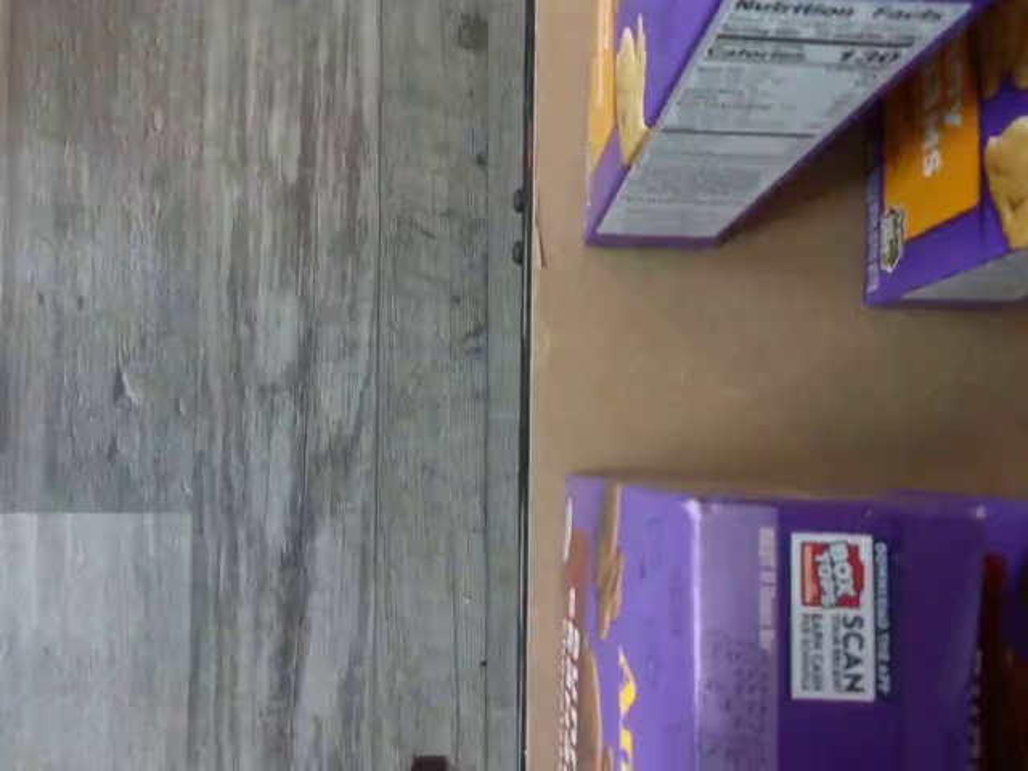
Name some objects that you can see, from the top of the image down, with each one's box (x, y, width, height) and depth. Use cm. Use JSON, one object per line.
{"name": "purple cracker box", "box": [585, 0, 403, 246], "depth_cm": 21.3}
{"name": "purple cracker box", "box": [866, 0, 162, 305], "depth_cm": 29.4}
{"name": "purple cracker box", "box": [559, 477, 427, 294], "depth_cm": 14.9}

